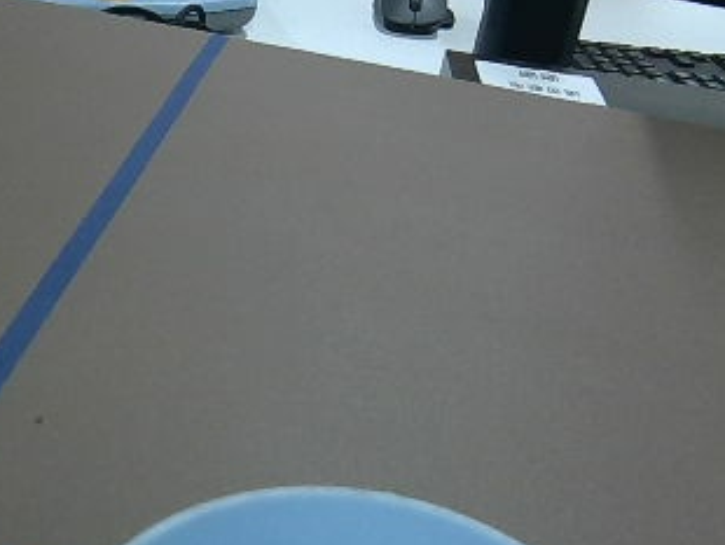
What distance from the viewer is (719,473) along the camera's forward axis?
0.353m

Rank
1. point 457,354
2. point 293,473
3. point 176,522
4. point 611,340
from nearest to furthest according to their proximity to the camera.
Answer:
point 176,522 < point 293,473 < point 457,354 < point 611,340

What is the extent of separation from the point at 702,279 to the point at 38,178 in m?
0.276

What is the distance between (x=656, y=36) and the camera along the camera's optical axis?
0.991 m

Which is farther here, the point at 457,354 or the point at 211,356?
the point at 457,354

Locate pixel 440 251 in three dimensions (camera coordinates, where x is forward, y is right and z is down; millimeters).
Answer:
(442, 31, -8)

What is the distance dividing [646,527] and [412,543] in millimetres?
164

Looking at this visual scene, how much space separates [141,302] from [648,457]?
175mm

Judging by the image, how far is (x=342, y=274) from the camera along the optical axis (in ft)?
1.360

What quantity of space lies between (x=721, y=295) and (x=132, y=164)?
248mm

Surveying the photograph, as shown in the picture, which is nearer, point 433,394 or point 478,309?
point 433,394

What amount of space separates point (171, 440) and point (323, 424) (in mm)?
49

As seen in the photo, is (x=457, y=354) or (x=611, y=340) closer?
(x=457, y=354)

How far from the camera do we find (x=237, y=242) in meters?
0.420

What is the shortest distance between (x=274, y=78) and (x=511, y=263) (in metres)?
0.189

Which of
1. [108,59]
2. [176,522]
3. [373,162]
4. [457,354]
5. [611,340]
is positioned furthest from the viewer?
[108,59]

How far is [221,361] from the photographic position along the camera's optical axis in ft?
1.156

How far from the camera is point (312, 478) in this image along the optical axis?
31.4 centimetres

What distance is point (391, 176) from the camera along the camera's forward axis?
19.41 inches

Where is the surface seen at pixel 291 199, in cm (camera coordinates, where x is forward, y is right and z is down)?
(45.8, -3.0, -3.1)

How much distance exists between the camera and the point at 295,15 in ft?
3.128

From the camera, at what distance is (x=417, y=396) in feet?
1.171

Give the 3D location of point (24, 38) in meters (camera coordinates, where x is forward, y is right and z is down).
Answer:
(0.557, -0.178, -0.124)
